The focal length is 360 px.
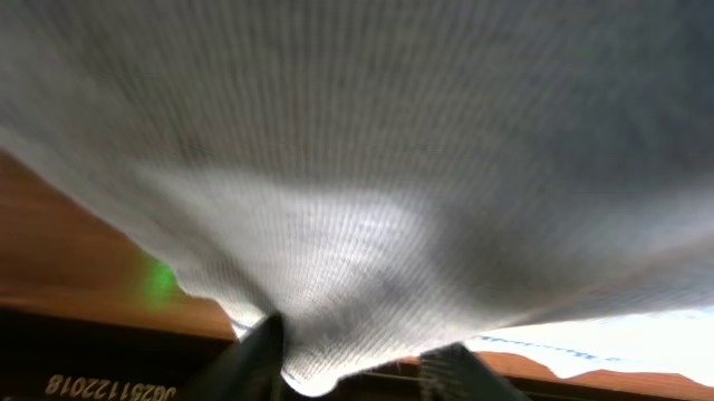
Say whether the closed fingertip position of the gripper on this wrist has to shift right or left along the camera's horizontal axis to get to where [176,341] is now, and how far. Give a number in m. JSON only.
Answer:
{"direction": "left", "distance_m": 0.074}

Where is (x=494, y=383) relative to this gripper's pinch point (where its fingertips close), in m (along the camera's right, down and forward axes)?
(0.023, -0.004, -0.036)

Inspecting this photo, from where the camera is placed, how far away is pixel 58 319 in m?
0.142

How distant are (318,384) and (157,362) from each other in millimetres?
75

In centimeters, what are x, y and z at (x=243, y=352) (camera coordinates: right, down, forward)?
(-2.2, 2.9, 6.9)

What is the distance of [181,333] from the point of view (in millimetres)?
149

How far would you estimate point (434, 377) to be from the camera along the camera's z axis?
8.4 centimetres

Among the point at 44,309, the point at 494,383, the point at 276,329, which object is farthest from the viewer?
the point at 44,309

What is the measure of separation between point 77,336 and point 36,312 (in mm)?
19

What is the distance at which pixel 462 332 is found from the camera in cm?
9.3

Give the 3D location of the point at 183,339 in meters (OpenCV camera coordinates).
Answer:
(-0.072, 0.057, 0.149)

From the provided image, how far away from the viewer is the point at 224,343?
0.496 ft

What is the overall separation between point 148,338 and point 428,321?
0.119 meters

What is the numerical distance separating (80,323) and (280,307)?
10.0 centimetres

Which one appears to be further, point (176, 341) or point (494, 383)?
point (176, 341)

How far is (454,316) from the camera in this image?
0.092 m

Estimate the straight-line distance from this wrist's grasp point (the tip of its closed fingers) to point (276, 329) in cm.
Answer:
2.1

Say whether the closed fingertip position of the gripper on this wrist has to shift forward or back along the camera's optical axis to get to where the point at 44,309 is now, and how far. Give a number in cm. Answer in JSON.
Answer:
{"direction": "forward", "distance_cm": 4.4}

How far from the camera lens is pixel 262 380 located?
0.244 ft

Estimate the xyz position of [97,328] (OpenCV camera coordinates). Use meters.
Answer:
(-0.105, 0.051, 0.144)

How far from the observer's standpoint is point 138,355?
0.142 metres

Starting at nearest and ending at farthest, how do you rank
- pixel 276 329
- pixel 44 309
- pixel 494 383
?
1. pixel 494 383
2. pixel 276 329
3. pixel 44 309

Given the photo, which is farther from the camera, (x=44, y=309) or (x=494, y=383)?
(x=44, y=309)

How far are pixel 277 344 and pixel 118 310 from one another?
91 millimetres

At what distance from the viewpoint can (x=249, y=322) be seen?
112 mm

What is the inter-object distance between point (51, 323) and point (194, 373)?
0.059 metres
